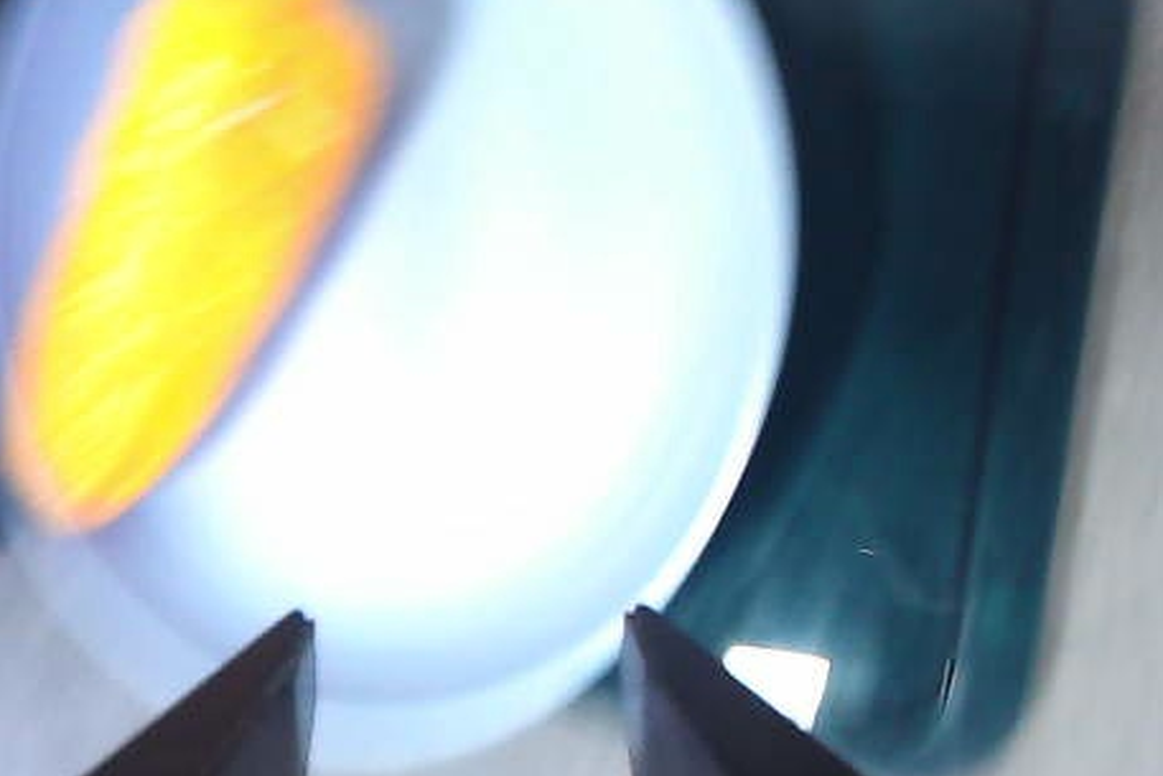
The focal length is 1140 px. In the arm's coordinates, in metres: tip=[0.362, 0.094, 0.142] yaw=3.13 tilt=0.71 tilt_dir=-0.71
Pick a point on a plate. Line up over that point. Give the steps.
Plate: at (482, 449)
Going straight down, the gripper lands at: (784, 563)
Offset right in the image: about -0.062 m
Offset up in the image: about 0.020 m
Image right, in the arm's axes = (cos(yaw), sin(yaw)) = (cos(3.13), sin(3.13)) = (-1.000, 0.012)
Image up, in the arm's axes = (-sin(yaw), cos(yaw)) = (-0.012, -1.000)
Move = offset right * image right + offset up * image up = -0.062 * (-1.000, 0.012) + 0.020 * (-0.012, -1.000) = (0.062, -0.021) m
Goal = tip + move = (0.362, 0.094) + (0.062, -0.021) = (0.424, 0.073) m
Length of the move = sqrt(0.062^2 + (-0.021)^2) = 0.065 m
Already lined up (within 0.02 m)? 0.065 >= 0.02, so no
